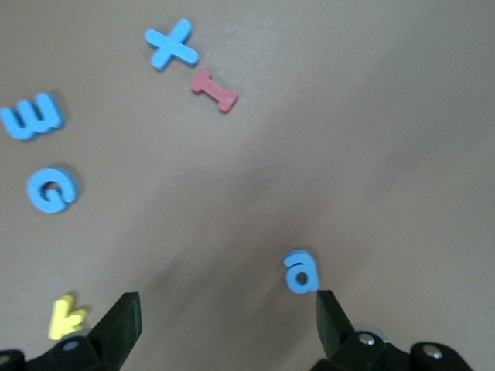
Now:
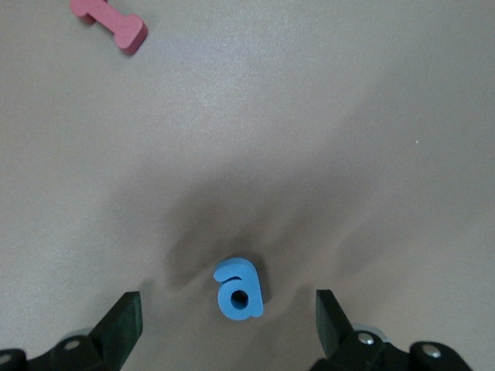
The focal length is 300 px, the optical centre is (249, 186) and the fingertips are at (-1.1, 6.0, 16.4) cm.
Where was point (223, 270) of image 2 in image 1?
[290, 258]
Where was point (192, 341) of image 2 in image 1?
[264, 309]
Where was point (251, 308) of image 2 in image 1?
[310, 285]
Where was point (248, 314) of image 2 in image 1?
[308, 289]
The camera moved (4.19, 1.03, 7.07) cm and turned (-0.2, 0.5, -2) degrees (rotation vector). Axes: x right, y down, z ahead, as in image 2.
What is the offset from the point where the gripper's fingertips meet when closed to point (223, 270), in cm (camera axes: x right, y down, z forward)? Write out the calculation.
Match in image 1: (290, 258)
Lens distortion: small
Corrected for the turn = (290, 258) rotated by (0.2, -0.5, 2) degrees = (285, 258)
Parallax in x = 285 - 223 = 62 px
Pixels from centre = 285 - 249 = 36 px
Depth = (focal length × move right - pixels from centre × move ahead) / parallax = (300 × 4.19 - 36 × 7.07) / 62 = (1257 - 254.52) / 62 = 1002.48 / 62 = 16.2 cm
Right of the camera = (x - centre x) × depth / focal length = (223 - 249) × 16.2 / 300 = -1.4 cm
Down from the camera = (y - centre y) × depth / focal length = (270 - 186) × 16.2 / 300 = 4.5 cm
Offset = (right, down, depth) - fingertips = (-1.4, 4.5, 16.2) - (-1.1, 6.0, 16.4) = (-0.3, -1.5, -0.2) cm
Between the fingers? maybe
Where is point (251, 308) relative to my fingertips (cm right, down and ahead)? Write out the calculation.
Match in image 1: (310, 285)
Lens distortion: small
Corrected for the turn = (310, 285) rotated by (0.2, -0.5, 2) degrees = (304, 286)
Parallax in x = 304 - 251 = 53 px
Pixels from centre = 304 - 249 = 55 px
Depth = (focal length × move right - pixels from centre × move ahead) / parallax = (300 × 4.19 - 55 × 7.07) / 53 = (1257 - 388.85) / 53 = 868.15 / 53 = 16.4 cm
Right of the camera = (x - centre x) × depth / focal length = (251 - 249) × 16.4 / 300 = 0.1 cm
Down from the camera = (y - centre y) × depth / focal length = (308 - 186) × 16.4 / 300 = 6.7 cm
Offset = (right, down, depth) - fingertips = (0.1, 6.7, 16.4) - (-1.1, 6.0, 16.4) = (1.2, 0.7, 0.0) cm
Between the fingers? yes
